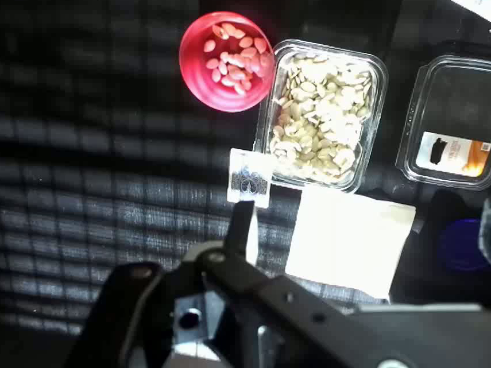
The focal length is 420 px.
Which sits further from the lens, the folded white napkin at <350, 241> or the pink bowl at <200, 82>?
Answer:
The folded white napkin.
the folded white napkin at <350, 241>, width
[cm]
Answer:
16.8 centimeters.
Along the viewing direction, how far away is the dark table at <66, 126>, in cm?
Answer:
64.3 centimeters.
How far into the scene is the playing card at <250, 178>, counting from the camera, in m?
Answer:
0.636 meters.
